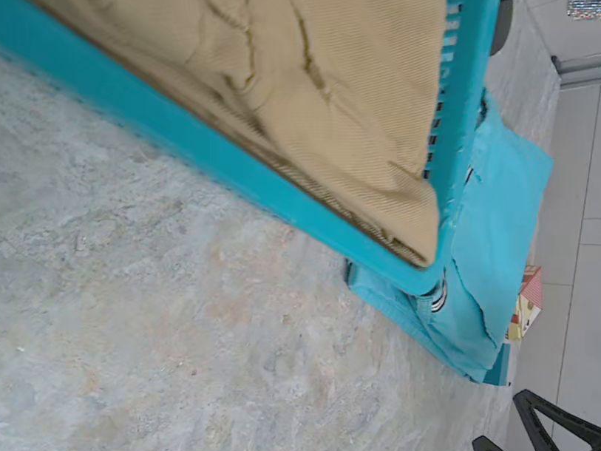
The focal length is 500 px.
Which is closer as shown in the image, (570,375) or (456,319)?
(456,319)

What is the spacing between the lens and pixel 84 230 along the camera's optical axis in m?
0.232

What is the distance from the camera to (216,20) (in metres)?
0.156

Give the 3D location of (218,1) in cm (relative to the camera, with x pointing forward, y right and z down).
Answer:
(15.8, -2.6, -6.5)

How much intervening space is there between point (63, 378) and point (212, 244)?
0.356ft

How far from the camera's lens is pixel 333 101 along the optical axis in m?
0.204

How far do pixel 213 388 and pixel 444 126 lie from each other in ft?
0.686

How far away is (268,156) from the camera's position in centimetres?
19.0

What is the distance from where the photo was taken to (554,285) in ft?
2.732

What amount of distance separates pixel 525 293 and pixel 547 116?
0.280 metres

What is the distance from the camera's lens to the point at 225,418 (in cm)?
30.7

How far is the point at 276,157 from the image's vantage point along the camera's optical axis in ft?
0.632

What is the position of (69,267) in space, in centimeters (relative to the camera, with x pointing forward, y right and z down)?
(22.7, -11.1, 1.9)

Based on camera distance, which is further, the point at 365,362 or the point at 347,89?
the point at 365,362

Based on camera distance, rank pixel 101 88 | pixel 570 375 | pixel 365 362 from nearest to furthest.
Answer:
pixel 101 88 < pixel 365 362 < pixel 570 375

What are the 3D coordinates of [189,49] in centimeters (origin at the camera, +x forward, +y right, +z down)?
(14.7, -3.3, -4.8)

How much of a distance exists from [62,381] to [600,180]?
84.9cm

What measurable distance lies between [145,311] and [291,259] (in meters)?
0.120

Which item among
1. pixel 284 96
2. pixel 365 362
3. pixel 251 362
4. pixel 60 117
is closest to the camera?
pixel 284 96

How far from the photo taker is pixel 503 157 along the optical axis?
533 mm

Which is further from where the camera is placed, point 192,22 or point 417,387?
point 417,387

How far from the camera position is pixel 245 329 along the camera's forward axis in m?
0.317

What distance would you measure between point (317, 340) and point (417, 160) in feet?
0.512
